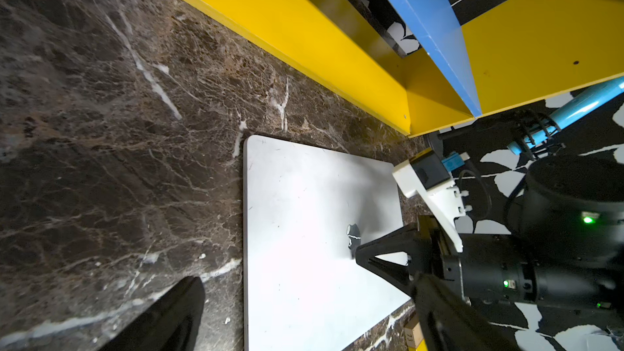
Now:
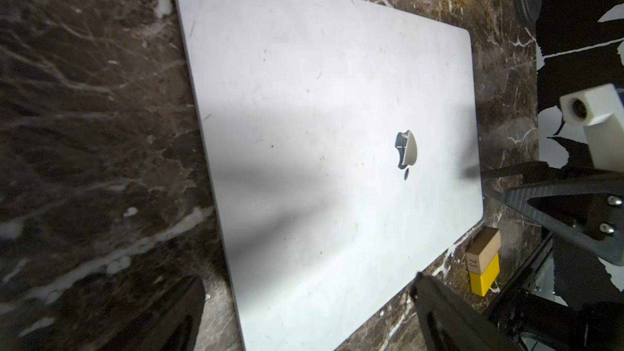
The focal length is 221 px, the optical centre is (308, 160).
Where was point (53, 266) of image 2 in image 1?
[163, 282]
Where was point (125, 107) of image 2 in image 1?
[212, 199]
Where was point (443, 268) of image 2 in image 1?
[385, 338]
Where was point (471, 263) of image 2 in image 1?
[408, 338]
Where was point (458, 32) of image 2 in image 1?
[386, 164]
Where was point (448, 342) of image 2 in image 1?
on the gripper
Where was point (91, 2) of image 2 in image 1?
[209, 151]
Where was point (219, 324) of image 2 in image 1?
[232, 343]
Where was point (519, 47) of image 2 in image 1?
hidden
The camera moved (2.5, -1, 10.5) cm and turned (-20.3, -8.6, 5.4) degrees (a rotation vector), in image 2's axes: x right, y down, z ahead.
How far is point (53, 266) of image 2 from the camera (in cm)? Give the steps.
Same point in image 1: (163, 282)
Lens distortion: small, but non-square pixels can throw off triangulation
Depth ≈ 8.3 cm
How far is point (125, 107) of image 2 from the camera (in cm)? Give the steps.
Same point in image 1: (212, 199)
Lens distortion: small
Corrected for the turn = (212, 199) rotated by (20.3, 8.6, -5.4) degrees = (250, 127)
Disparity in x = 250 - 125 = 125 px
Pixels from centre = 250 - 308 = -58 px
Depth = (focal length · move right - pixels from centre · move ahead) / disparity = (221 · 2.5 - (-58) · 10.5) / 125 = (552.5 - (-609)) / 125 = 1161.5 / 125 = 9.3 cm
